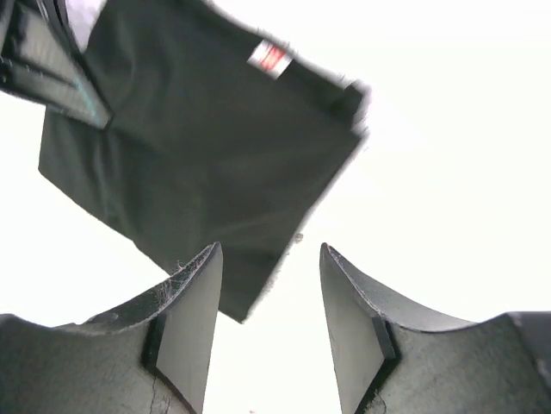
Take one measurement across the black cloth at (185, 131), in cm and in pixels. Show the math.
Actual span: about 23.4 cm
Edges: (85, 66), (306, 211)
Span in pixels = sqrt((306 - 85)^2 + (211 - 66)^2) = 264 px
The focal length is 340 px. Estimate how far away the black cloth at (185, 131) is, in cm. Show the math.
Distance from the camera = focal length * actual span / span in pixels = 340 * 23.4 / 264 = 30.1 cm
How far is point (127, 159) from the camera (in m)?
0.30
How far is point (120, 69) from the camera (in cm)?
29.8
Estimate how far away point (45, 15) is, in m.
0.24
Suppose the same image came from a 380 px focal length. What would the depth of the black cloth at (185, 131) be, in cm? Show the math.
Distance from the camera = focal length * actual span / span in pixels = 380 * 23.4 / 264 = 33.7 cm
